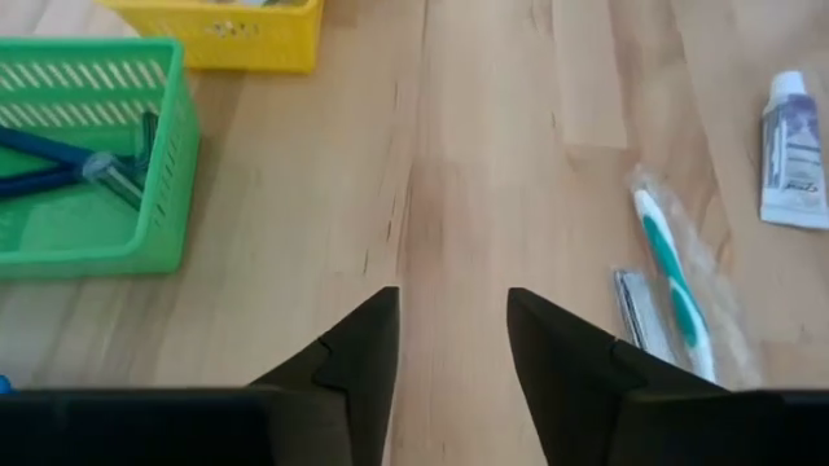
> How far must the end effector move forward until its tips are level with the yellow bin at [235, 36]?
15.8 cm.
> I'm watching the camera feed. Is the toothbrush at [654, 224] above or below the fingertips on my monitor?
Above.
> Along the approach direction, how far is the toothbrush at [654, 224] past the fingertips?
12.4 cm.
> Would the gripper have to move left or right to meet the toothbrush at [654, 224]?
Right.
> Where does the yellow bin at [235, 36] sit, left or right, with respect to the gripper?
Left.
